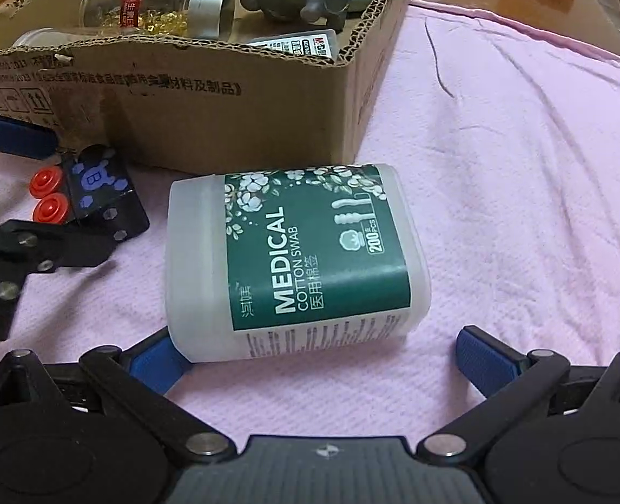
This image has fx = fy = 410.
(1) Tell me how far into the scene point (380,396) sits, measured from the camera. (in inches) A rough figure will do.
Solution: I'd estimate 5 in.
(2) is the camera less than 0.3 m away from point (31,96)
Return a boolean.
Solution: true
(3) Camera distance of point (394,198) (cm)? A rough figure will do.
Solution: Close to 13 cm.
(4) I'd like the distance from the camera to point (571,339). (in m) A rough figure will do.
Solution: Close to 0.14 m.
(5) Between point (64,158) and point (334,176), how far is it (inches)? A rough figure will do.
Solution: Just about 5 in.
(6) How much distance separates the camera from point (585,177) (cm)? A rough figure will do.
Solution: About 18 cm from the camera.
